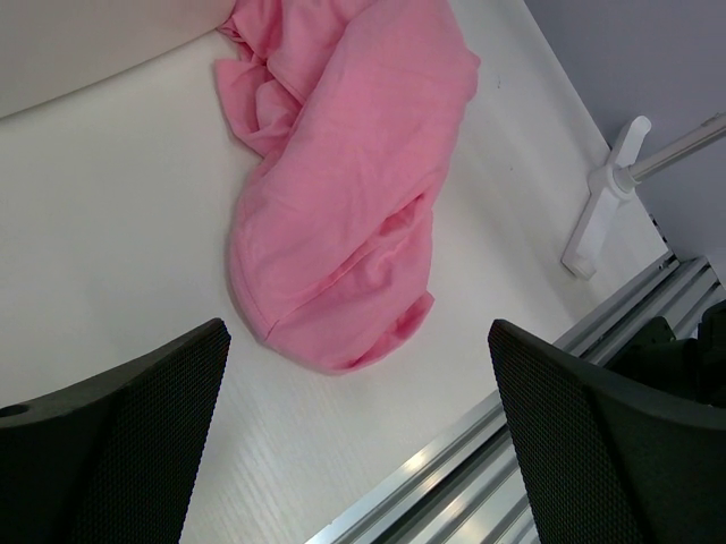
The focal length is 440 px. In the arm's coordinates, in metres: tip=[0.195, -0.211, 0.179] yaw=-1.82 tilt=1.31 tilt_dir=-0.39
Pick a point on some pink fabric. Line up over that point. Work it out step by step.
Pink fabric: at (348, 91)
Going straight down, the gripper lands at: (238, 395)
Offset right in the image ~ 0.033 m
Offset up in the image ~ 0.204 m
Image right, in the arm's axes = (cos(yaw), sin(yaw)) = (cos(-1.82), sin(-1.82)) = (-0.247, -0.969)
Image up, in the arm's axes = (-sin(yaw), cos(yaw)) = (0.969, -0.247)
Move = offset right * image right + offset up * image up = 0.033 * (-0.247, -0.969) + 0.204 * (0.969, -0.247) = (0.190, -0.082) m
Goal = tip + move = (0.195, -0.211) + (0.190, -0.082) = (0.385, -0.293) m
Length of the move = sqrt(0.190**2 + (-0.082)**2) = 0.207 m
Lined up already (within 0.02 m)? 0.207 >= 0.02, so no
